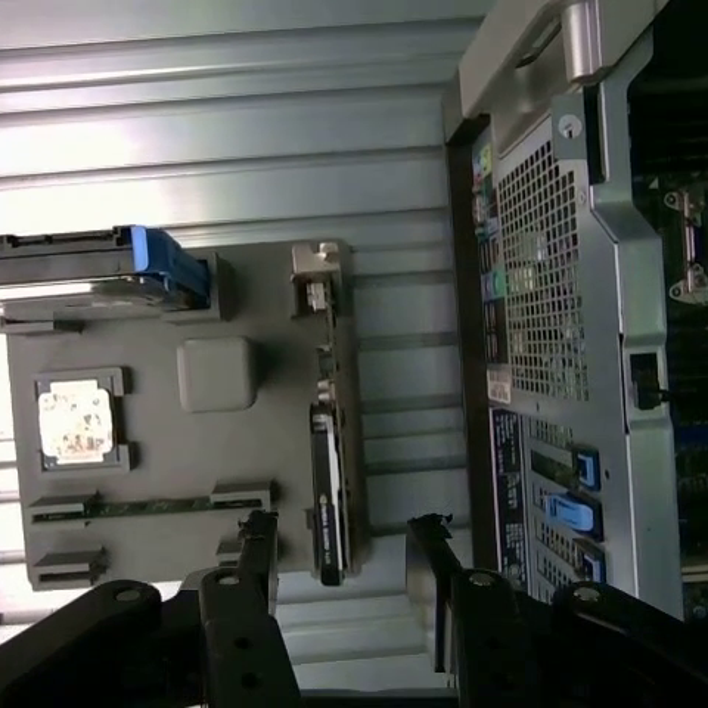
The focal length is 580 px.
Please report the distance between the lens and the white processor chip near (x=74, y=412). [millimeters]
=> 346 mm or so.
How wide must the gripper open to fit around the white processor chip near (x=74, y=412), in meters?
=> It measures about 0.04 m.
